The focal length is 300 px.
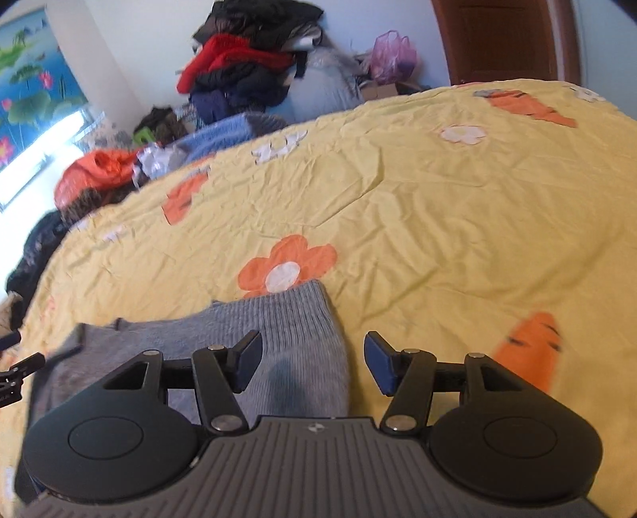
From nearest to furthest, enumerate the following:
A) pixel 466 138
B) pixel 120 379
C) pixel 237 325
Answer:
pixel 120 379
pixel 237 325
pixel 466 138

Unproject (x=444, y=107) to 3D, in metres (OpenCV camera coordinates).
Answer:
(0.203, -0.247, 0.381)

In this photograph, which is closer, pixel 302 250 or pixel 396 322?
pixel 396 322

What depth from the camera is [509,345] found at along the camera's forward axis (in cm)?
13.9

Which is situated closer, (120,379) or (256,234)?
(120,379)

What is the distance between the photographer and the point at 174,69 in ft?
6.37

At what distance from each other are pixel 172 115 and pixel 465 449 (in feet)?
9.63

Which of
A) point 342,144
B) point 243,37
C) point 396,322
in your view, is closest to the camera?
point 396,322

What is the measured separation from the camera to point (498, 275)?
6.90 inches

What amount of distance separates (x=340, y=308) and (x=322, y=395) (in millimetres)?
80

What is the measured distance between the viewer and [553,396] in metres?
0.11

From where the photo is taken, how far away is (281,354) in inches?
7.22

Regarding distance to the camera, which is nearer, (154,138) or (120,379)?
(120,379)

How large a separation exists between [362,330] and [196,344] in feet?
0.39

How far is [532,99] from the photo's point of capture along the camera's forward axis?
323 mm

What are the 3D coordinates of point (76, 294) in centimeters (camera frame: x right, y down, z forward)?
(-42.6, 5.0, 40.1)

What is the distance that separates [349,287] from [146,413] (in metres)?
0.18

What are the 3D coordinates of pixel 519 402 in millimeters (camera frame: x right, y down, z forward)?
(51, 34, 54)

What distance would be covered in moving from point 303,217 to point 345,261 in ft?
0.29

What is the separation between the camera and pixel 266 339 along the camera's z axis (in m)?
0.20

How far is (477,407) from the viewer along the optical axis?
5.6 cm

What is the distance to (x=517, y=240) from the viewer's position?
0.614ft

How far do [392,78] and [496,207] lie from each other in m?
1.72
